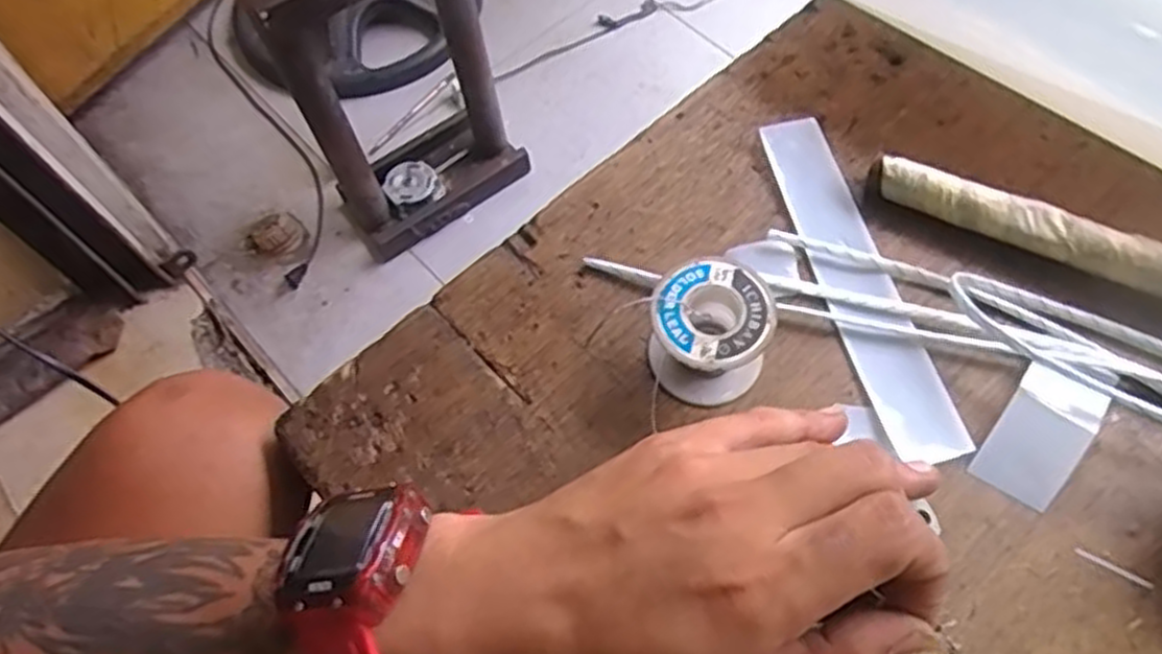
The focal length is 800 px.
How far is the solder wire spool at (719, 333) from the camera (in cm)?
34.3
